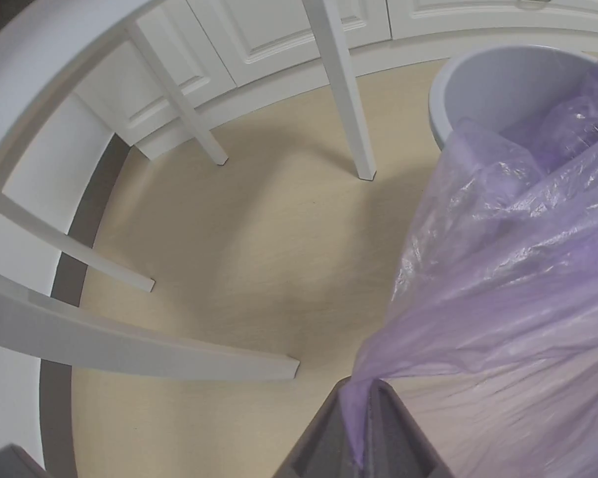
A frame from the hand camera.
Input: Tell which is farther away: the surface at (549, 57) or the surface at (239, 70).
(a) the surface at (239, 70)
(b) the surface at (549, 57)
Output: (a) the surface at (239, 70)
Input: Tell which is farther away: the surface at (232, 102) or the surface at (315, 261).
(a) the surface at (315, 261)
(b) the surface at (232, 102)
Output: (b) the surface at (232, 102)
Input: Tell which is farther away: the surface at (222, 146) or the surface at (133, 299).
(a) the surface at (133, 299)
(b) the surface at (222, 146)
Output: (b) the surface at (222, 146)
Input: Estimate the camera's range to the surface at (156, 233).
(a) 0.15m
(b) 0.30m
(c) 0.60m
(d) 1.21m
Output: (c) 0.60m
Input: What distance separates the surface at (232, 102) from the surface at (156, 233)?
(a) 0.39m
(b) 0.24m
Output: (a) 0.39m
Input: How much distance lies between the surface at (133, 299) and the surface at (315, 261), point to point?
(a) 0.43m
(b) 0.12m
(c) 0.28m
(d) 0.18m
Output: (a) 0.43m
